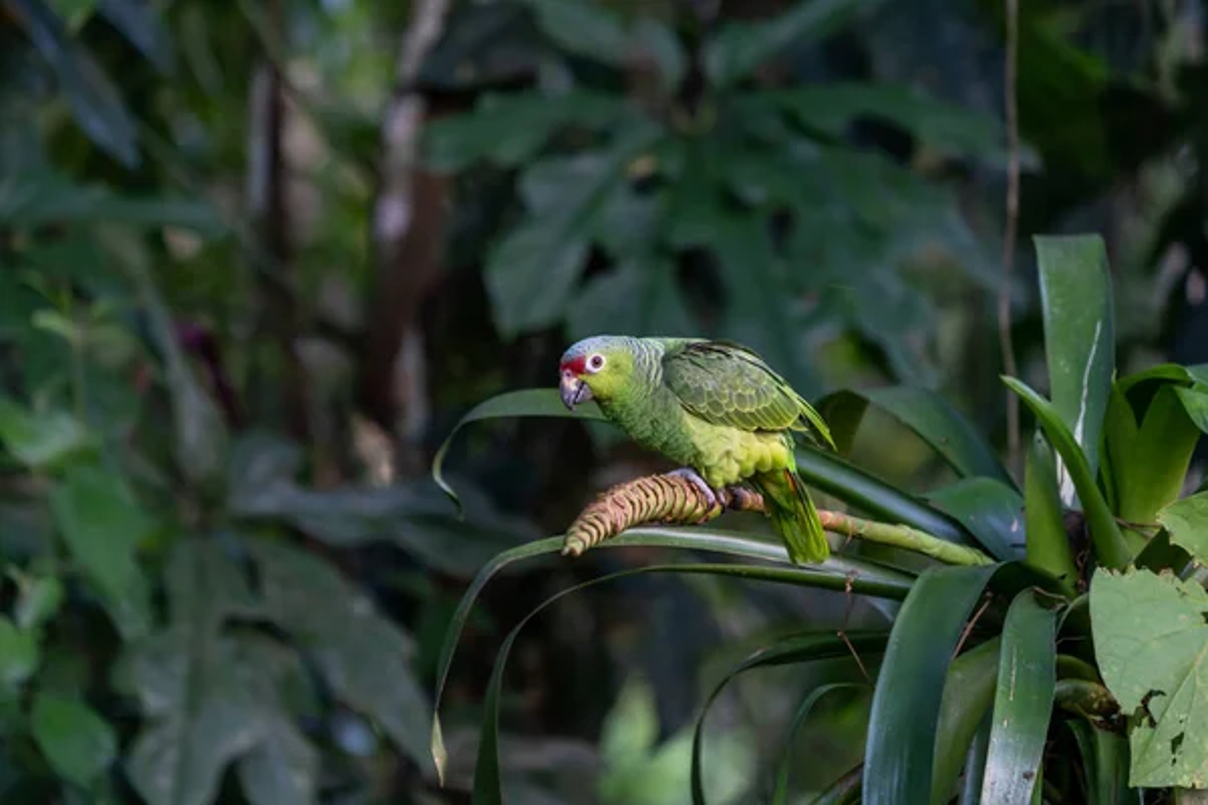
<question>what is distance of the green parrot to the camera
I need it in meters. Answer in JSON.</question>
<answer>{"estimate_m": 1.96}</answer>
<question>How far into the scene is point (1194, 383), counting from the camera? I need it in meters. Answer in JSON.</question>
<answer>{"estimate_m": 2.08}</answer>
<question>Distance from camera to point (693, 371): does it exceed 1 meter? Answer in JSON.</question>
<answer>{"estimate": true}</answer>
<question>Let me know the depth of point (1118, 586). I need it in meters. Answer in JSON.</question>
<answer>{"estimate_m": 1.97}</answer>
<question>Could you estimate how far point (1158, 488) is from the camera? I need it in meters. Answer in JSON.</question>
<answer>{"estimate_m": 2.19}</answer>
<question>If I drew a straight line from point (1194, 383) to the green parrot located at (707, 419), how long would it be? I need it in meters. Answer in JSON.</question>
<answer>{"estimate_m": 0.49}</answer>
